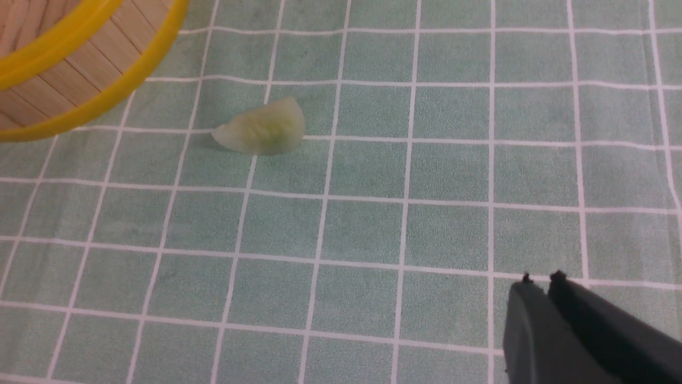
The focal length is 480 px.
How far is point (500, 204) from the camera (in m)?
0.28
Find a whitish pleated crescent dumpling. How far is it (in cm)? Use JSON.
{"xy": [264, 131], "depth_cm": 29.7}
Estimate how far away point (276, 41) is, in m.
0.34
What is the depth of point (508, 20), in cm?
31.9
